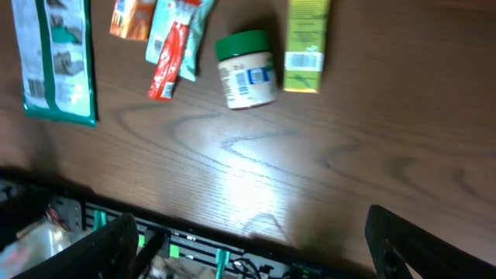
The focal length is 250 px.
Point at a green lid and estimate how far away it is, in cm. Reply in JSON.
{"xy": [249, 42], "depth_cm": 27.5}
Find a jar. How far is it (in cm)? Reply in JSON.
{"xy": [246, 72], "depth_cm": 28.0}
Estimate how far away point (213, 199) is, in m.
0.41
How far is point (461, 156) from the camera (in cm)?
31.6
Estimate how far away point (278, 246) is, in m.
0.41
